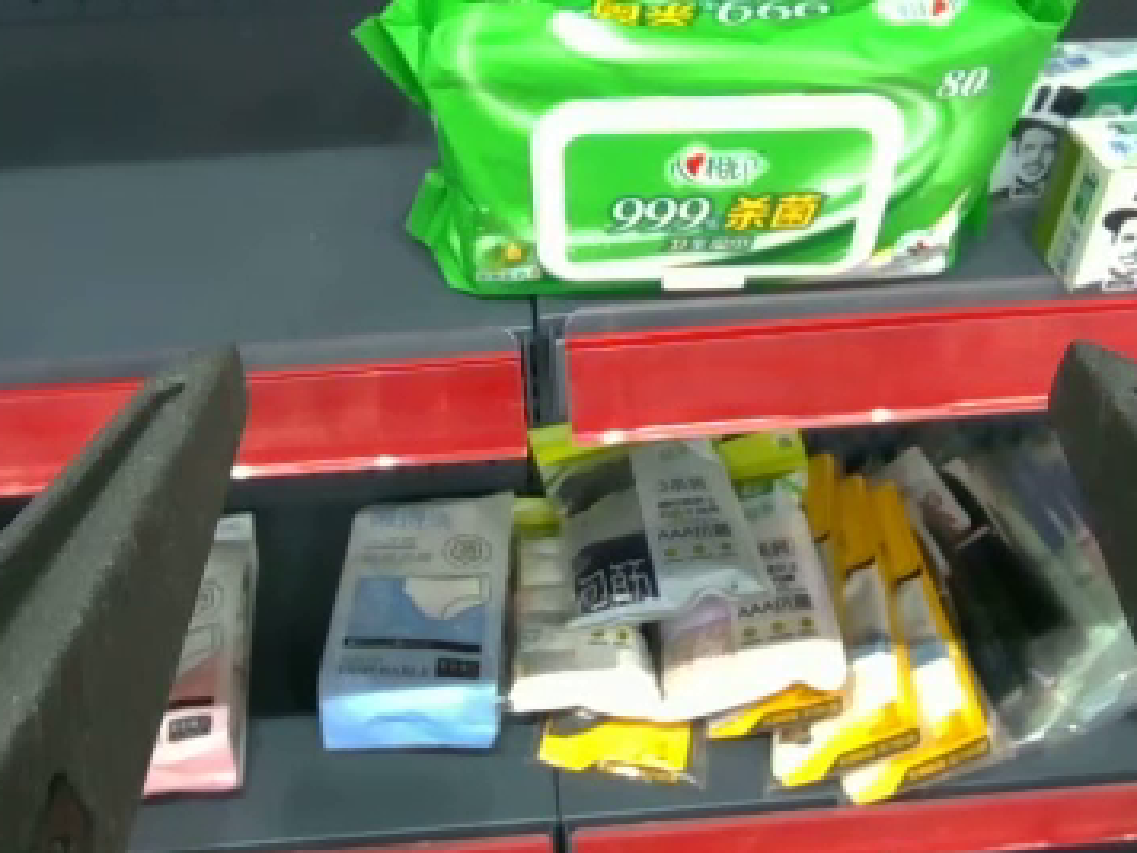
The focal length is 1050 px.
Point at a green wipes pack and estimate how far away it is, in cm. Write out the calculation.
Position in the image: (726, 122)
Edges: (438, 128), (1012, 115)
Apparent size = sqrt((1012 - 438)^2 + (128 - 115)^2) = 574 px
Physical size ≈ 15.3 cm
Depth = focal length * physical size / apparent size = 1050 * 15.3 / 574 = 28.0 cm
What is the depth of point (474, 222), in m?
0.309
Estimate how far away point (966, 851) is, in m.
0.625
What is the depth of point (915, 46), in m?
0.261
